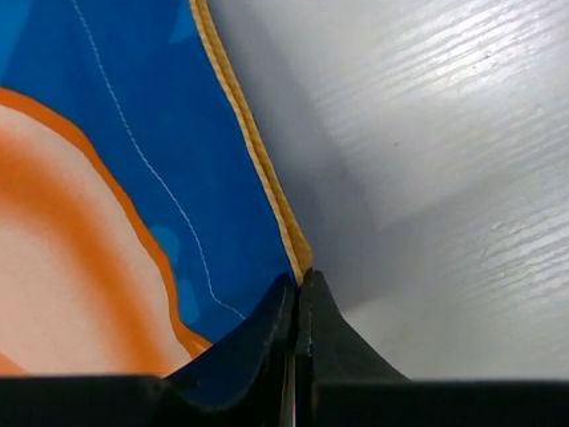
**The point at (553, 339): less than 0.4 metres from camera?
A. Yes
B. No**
A

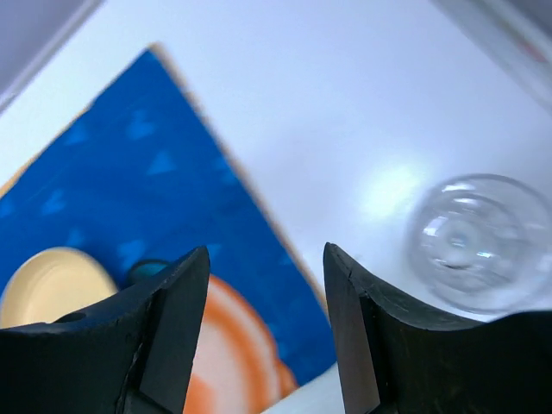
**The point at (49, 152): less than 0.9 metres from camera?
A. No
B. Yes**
B

